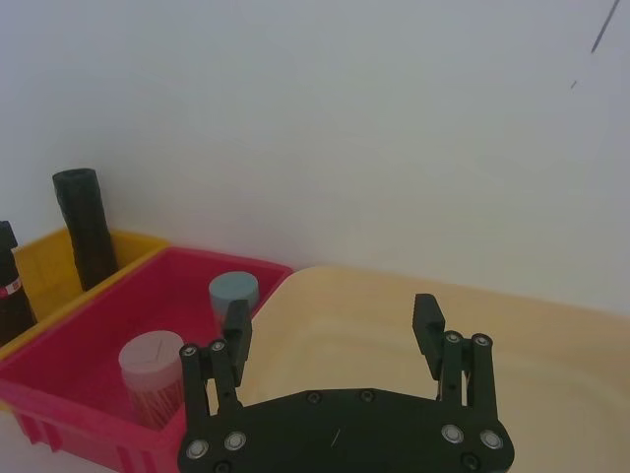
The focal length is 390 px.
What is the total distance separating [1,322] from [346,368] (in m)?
0.34

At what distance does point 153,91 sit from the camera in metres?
0.43

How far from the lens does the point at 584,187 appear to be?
329 millimetres

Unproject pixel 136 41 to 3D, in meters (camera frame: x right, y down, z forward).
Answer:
(-0.192, -0.207, 0.408)

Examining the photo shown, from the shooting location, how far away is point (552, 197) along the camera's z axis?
0.34 m

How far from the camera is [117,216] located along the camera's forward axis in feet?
1.72

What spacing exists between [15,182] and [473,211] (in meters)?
0.63

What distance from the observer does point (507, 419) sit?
345 mm

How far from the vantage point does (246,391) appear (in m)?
0.34

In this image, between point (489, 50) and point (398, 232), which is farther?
point (398, 232)

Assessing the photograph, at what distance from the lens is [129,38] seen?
0.41 m

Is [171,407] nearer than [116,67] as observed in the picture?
Yes

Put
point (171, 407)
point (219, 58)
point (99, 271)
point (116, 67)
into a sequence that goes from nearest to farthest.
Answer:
point (171, 407), point (219, 58), point (116, 67), point (99, 271)

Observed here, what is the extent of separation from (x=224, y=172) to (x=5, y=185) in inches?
15.17

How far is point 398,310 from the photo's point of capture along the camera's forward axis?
425mm

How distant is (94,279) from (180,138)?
22.0cm

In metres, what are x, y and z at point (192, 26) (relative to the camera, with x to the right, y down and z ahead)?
(-0.124, -0.209, 0.381)

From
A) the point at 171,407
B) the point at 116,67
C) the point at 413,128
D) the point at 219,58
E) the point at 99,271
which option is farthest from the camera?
the point at 99,271

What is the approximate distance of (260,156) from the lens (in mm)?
419

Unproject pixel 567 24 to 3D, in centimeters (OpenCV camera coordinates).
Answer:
(18.6, -15.8, 28.5)

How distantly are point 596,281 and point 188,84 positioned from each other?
451 mm

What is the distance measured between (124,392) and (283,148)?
0.944 feet

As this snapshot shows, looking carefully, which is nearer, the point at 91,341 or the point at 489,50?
the point at 489,50
